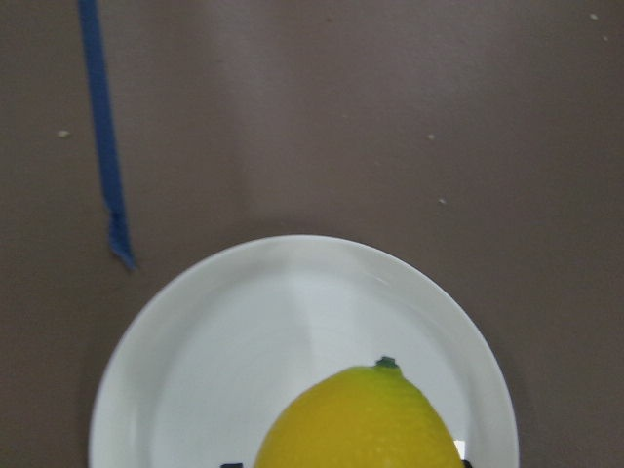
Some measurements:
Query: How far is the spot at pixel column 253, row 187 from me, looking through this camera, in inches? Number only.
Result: 9.6
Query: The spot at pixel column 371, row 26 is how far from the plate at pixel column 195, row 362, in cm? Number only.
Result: 20.5
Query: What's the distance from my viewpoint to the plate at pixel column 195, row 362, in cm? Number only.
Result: 22.5
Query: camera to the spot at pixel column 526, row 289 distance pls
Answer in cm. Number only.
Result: 24.4
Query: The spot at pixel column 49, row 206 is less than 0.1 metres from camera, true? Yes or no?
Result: No
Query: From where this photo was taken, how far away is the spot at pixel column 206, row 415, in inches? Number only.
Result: 8.8
